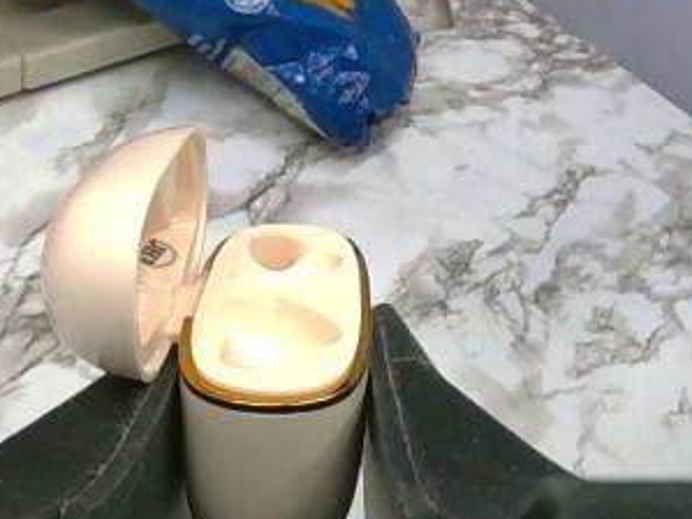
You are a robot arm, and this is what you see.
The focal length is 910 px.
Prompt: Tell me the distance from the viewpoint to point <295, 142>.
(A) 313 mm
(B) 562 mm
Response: (B)

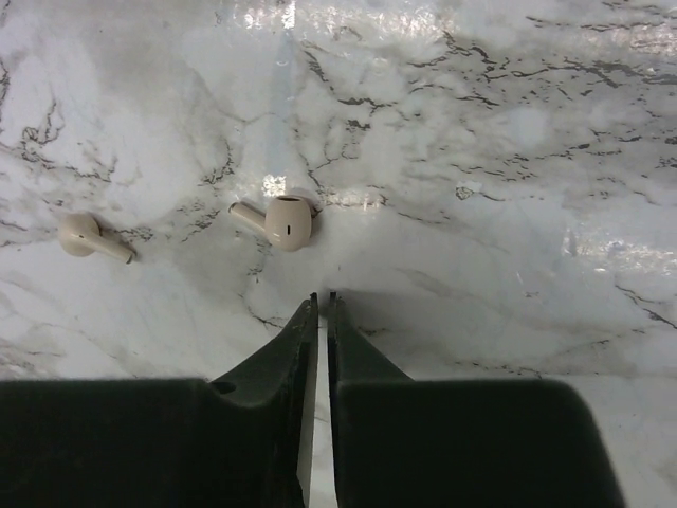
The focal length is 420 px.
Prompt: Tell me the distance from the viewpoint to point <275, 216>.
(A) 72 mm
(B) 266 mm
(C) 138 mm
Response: (C)

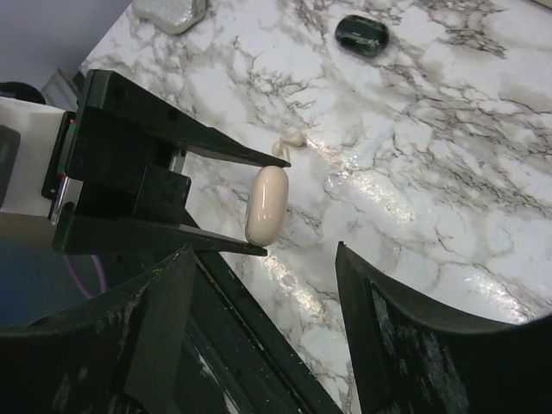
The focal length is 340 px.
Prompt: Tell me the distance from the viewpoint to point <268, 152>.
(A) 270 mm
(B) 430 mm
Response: (B)

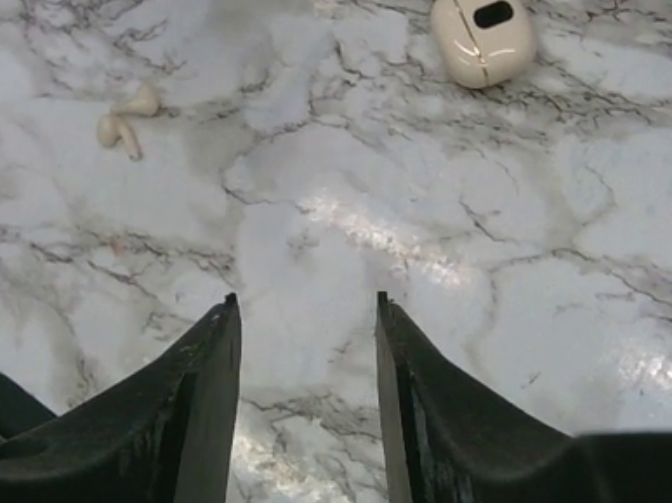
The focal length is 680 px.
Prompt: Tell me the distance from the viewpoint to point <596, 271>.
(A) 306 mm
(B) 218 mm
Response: (A)

